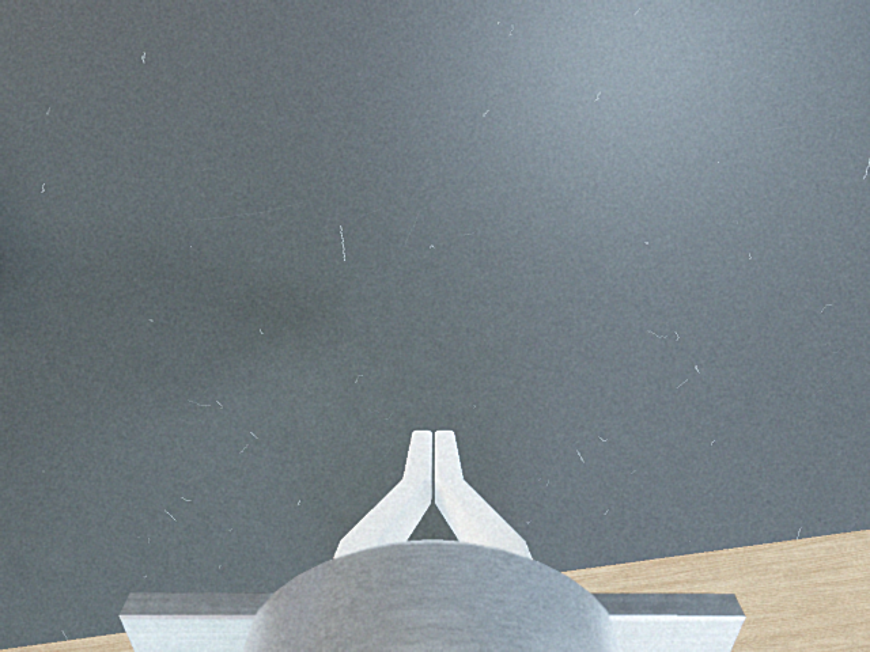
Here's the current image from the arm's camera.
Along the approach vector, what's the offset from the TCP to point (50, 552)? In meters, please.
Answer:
Roughly 0.137m.
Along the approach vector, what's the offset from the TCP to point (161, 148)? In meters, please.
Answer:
Roughly 0.155m.
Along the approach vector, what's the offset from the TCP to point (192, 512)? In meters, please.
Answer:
Roughly 0.142m.
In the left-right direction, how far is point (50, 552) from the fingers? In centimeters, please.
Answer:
Left: 26.1cm.
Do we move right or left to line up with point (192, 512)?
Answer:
Left.
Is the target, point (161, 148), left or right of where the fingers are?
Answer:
Left.
